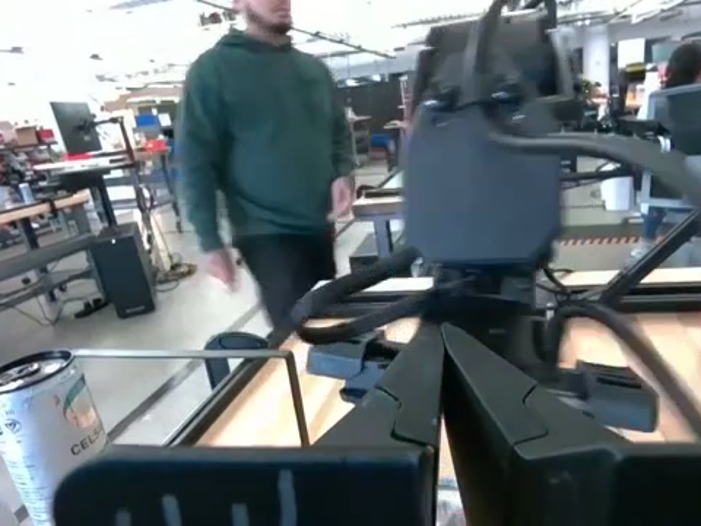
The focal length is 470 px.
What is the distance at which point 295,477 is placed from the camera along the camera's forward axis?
0.04m

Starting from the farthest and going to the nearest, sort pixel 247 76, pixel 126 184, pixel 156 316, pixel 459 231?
pixel 126 184 > pixel 156 316 > pixel 247 76 > pixel 459 231

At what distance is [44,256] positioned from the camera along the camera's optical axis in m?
3.60

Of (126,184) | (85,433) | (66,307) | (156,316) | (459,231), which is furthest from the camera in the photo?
(126,184)

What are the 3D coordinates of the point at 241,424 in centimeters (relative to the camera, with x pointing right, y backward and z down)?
(-13.0, -58.7, 19.6)

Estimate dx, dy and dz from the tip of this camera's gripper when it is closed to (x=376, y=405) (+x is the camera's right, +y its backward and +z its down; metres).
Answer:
(-0.018, 0.039, 0.001)

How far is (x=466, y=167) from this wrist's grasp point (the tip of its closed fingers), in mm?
82

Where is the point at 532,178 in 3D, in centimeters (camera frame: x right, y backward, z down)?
(6.3, -15.9, -2.9)

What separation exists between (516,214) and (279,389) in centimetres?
54.5

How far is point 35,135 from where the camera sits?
4654 millimetres

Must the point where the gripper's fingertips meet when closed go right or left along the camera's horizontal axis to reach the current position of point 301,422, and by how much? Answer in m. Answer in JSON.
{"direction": "left", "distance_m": 0.057}

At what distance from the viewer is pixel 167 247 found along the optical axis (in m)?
4.77

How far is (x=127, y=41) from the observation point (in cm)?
488.2

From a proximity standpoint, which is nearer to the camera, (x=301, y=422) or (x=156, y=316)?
(x=301, y=422)

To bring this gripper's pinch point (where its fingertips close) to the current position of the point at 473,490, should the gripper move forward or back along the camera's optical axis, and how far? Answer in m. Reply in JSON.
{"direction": "back", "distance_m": 0.032}

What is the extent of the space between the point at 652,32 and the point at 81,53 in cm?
535.2

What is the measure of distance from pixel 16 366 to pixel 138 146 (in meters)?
4.94

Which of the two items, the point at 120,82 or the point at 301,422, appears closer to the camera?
the point at 301,422

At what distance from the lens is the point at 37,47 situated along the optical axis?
15.819 feet

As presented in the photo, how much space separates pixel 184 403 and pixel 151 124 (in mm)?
3474

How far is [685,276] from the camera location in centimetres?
72.9

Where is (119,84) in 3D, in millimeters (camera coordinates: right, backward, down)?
(-2317, -5017, -1805)

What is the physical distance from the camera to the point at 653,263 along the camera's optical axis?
2.144ft

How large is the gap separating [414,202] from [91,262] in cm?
398.5

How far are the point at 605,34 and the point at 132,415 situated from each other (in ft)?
15.14

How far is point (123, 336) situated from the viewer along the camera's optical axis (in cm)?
331.8

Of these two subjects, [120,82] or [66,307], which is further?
[120,82]
